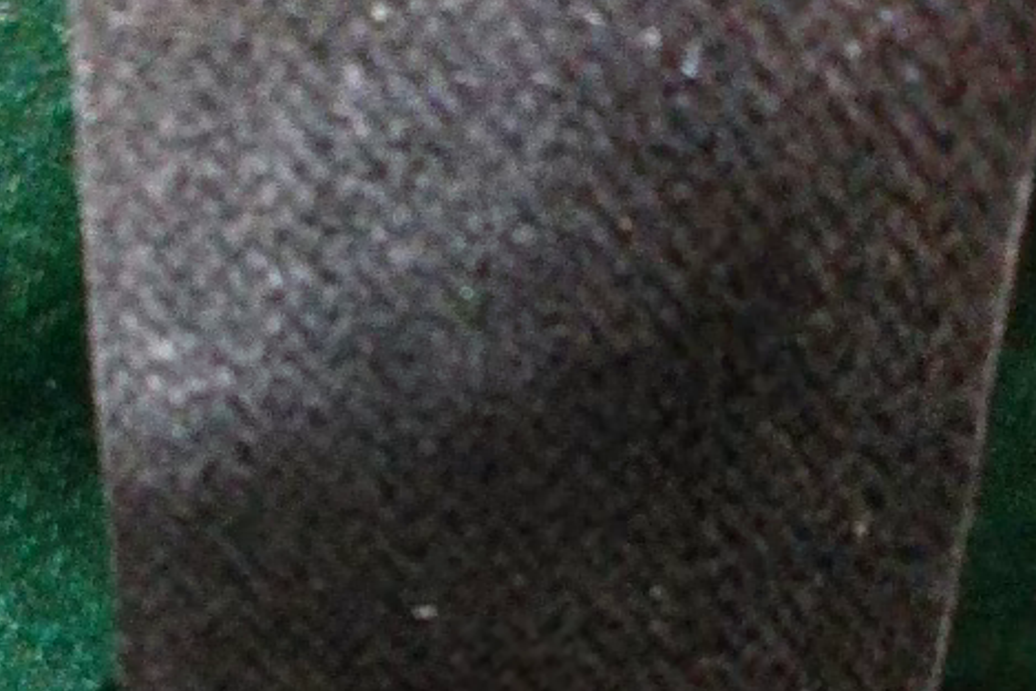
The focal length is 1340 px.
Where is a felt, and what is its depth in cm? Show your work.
Location: (540, 460)
Endpoints: (100, 439), (984, 439)
Apparent size = 984 - 100 = 884 px
True size ≈ 5.4 cm
Depth = focal length × true size / apparent size = 1340 × 5.4 / 884 = 8.2 cm
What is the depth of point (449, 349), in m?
0.082
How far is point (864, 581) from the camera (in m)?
0.085
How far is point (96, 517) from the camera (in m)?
0.124
